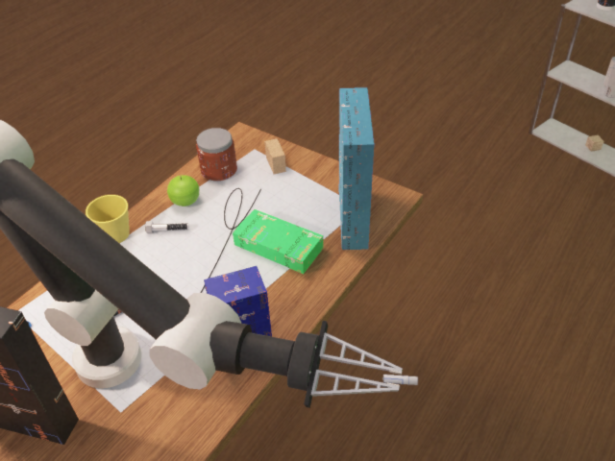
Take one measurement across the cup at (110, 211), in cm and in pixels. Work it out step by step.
Real span ≈ 9.6 cm
Edges: (95, 199), (128, 226)
Span in pixels = √((128 − 95)² + (226 − 199)²) = 43 px
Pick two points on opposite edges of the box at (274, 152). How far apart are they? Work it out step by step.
Real span ≈ 8.0 cm
Edges: (272, 140), (279, 172)
Span in pixels = √((279 − 272)² + (172 − 140)²) = 33 px
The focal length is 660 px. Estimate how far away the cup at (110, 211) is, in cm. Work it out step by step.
Distance = focal length × real span ÷ span in pixels = 660 × 9.6 ÷ 43 = 147.3 cm
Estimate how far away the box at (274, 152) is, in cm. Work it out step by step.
Distance = focal length × real span ÷ span in pixels = 660 × 8.0 ÷ 33 = 160.0 cm
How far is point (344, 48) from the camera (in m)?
3.662
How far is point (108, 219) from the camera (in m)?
1.464
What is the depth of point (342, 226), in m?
1.361
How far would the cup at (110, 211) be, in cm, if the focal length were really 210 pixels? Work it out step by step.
Distance = focal length × real span ÷ span in pixels = 210 × 9.6 ÷ 43 = 46.9 cm
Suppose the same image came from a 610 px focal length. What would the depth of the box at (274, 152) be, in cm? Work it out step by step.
Distance = focal length × real span ÷ span in pixels = 610 × 8.0 ÷ 33 = 147.9 cm
